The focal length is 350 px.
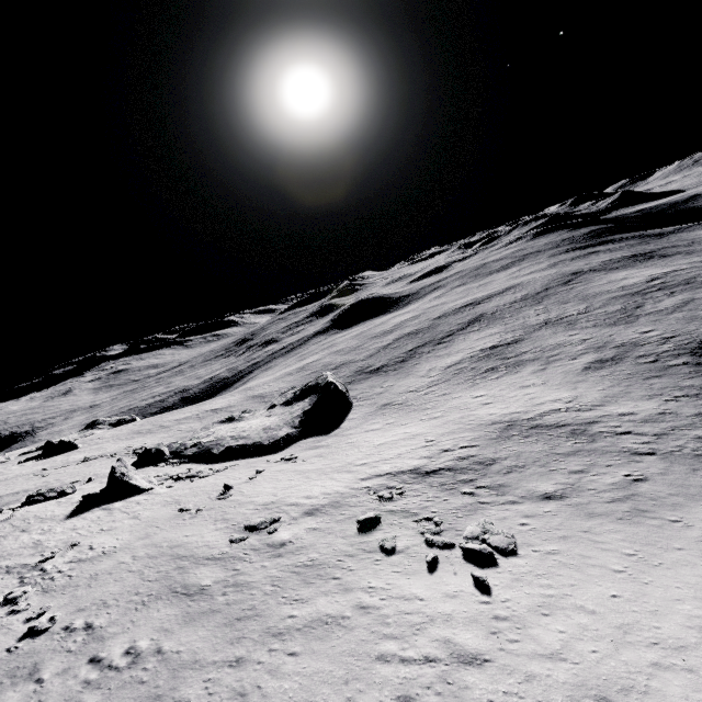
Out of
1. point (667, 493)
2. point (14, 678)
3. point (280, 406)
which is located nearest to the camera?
point (14, 678)

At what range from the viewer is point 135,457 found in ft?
155

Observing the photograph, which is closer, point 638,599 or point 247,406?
point 638,599

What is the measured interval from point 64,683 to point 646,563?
20179mm

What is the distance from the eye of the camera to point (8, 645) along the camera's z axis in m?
13.4

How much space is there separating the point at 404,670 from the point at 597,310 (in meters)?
53.9

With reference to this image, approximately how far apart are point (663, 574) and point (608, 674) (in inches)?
202

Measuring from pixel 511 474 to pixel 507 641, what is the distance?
37.3 feet

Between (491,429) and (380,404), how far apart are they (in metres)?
23.1

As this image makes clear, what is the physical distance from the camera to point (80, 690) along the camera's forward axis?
1105cm

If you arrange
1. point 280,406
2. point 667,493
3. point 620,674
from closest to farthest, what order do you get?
point 620,674 < point 667,493 < point 280,406

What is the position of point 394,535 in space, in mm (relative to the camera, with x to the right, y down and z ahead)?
(2033, 8672, 16469)

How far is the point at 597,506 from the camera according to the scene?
16266 millimetres

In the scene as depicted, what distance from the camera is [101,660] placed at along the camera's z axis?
12.0 m

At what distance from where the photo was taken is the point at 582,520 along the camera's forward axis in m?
15.5

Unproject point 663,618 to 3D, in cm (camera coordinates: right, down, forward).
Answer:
(919, 787, 1034)

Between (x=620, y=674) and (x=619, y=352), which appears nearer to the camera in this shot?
(x=620, y=674)

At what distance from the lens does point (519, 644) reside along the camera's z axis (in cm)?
1009

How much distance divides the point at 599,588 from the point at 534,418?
16.4 meters

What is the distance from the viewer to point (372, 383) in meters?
61.5

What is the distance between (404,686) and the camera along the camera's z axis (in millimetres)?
9391

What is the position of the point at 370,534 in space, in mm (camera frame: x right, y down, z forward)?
(937, 8972, 17141)

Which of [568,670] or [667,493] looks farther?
[667,493]
